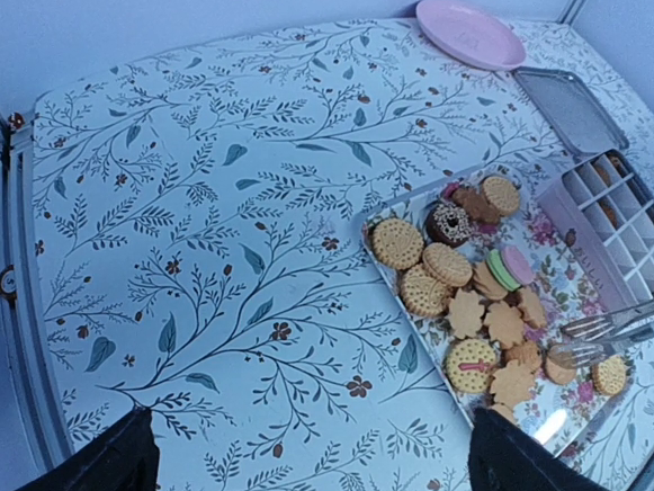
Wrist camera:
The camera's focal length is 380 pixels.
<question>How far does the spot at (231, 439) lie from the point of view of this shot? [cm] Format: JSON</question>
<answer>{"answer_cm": 25.3}</answer>
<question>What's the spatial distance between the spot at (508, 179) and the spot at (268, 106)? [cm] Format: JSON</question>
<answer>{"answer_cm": 28.1}</answer>
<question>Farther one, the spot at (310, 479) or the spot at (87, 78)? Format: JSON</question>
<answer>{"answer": "spot at (87, 78)"}</answer>
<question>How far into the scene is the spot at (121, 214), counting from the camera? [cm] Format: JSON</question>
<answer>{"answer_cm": 31.9}</answer>
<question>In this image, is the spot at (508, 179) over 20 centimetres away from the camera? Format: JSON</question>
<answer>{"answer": true}</answer>
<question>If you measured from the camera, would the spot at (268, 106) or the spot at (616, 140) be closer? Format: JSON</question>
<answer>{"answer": "spot at (268, 106)"}</answer>
